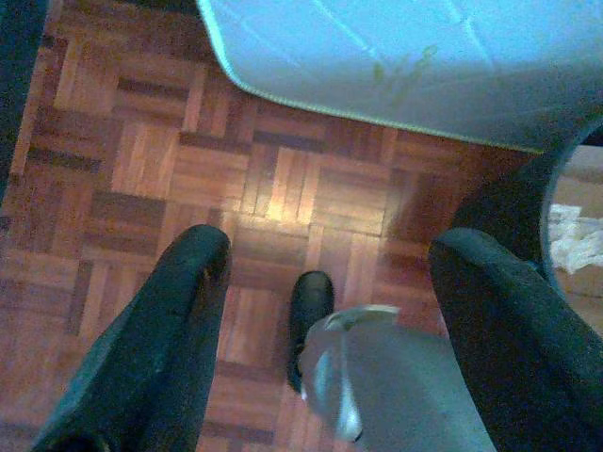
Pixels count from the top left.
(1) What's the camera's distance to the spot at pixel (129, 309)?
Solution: 2.6 in
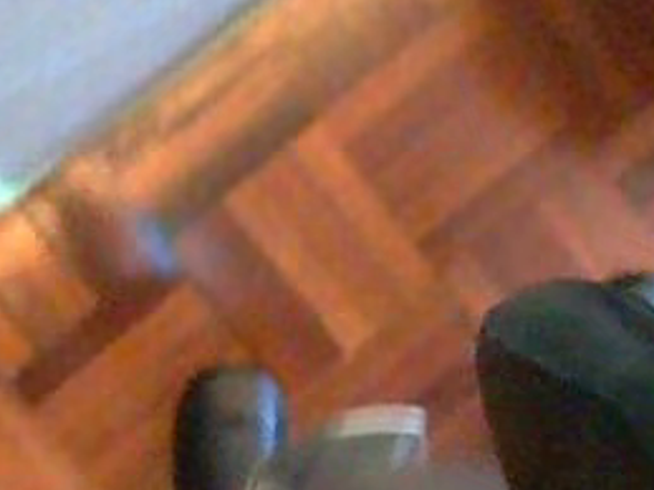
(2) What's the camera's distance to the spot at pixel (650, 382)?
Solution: 3.2 in
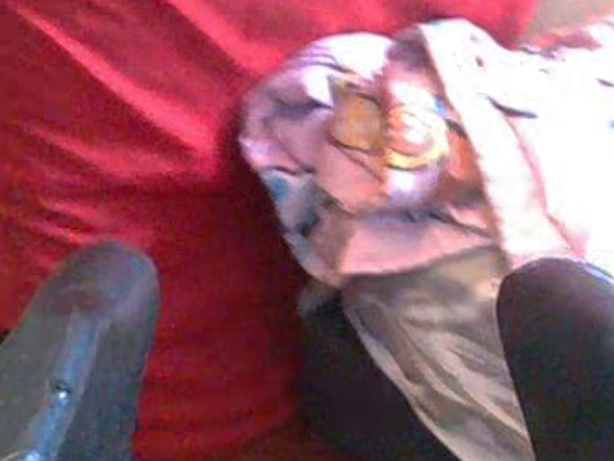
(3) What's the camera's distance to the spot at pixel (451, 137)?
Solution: 25.0 in
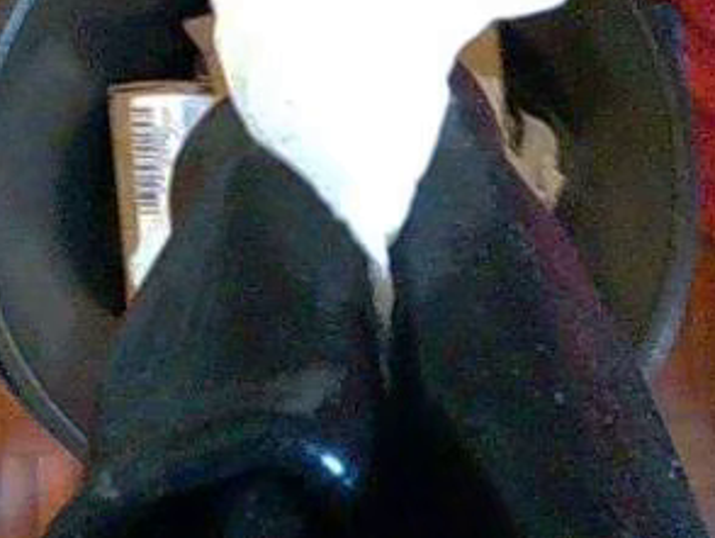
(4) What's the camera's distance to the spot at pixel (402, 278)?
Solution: 2.4 in
